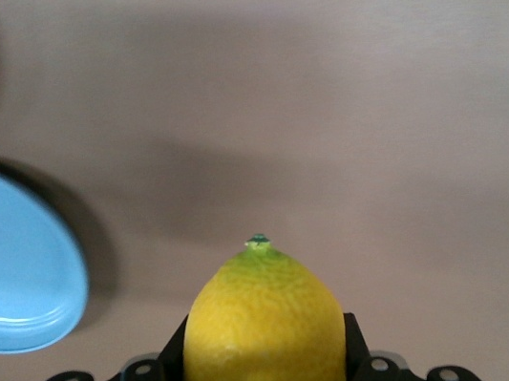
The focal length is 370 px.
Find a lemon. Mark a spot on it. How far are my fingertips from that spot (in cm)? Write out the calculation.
Where the fingertips would meet: at (271, 327), depth ≈ 16.4 cm
Lemon: at (265, 352), depth ≈ 10.6 cm
Ahead = object depth - fingertip depth = 10.6 - 16.4 = -5.8 cm
Right of the fingertips ≈ 0.2 cm
Down from the fingertips ≈ -1.3 cm
Distance = sqrt(ahead^2 + right^2 + down^2) = sqrt((-5.8)^2 + 0.2^2 + (-1.3)^2) = 5.9 cm
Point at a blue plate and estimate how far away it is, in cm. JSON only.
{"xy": [37, 272], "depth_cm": 33.1}
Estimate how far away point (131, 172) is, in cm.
29.9
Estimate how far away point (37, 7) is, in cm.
25.1
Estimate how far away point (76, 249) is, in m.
0.31
